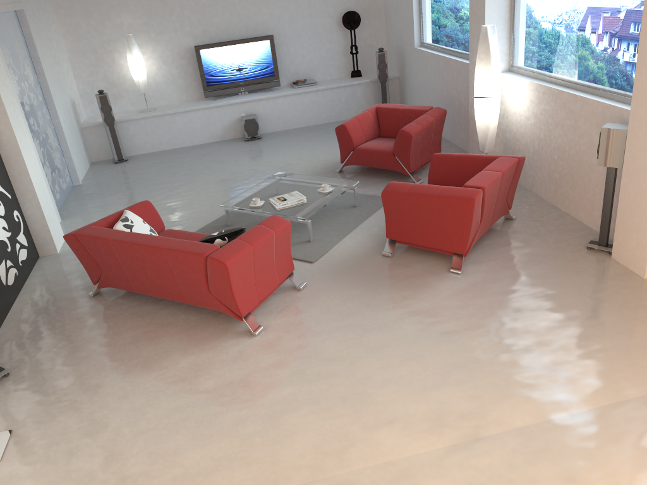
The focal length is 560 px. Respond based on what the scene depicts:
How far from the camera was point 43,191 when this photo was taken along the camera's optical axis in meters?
6.19

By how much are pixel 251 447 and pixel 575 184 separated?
4.01 metres

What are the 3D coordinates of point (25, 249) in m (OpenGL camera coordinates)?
(-3.12, -0.08, -5.87)

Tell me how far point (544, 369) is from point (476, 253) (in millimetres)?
1661

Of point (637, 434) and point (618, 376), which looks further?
point (618, 376)

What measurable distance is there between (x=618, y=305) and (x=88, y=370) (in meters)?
4.03

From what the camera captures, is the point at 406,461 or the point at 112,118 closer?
the point at 406,461

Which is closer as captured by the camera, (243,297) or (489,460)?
(489,460)

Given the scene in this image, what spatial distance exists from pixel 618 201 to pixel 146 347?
13.8 ft

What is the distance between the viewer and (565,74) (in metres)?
5.52

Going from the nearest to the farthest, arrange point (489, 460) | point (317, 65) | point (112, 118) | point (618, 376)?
point (489, 460) → point (618, 376) → point (112, 118) → point (317, 65)

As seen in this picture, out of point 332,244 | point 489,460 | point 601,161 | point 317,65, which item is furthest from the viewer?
point 317,65

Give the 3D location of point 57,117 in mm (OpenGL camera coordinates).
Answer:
(-3803, 1786, -8021)

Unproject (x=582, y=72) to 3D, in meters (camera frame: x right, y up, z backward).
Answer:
(2.43, 1.59, -5.25)

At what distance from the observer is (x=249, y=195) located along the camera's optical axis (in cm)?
638

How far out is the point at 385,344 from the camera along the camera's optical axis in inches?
162

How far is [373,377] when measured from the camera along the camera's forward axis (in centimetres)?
381

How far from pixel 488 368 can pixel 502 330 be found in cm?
45

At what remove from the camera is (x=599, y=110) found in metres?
4.93

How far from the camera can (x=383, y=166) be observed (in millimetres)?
7043

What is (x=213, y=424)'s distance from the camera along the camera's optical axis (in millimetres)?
3573

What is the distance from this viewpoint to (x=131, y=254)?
14.9 ft

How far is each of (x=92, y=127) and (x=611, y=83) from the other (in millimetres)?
7732
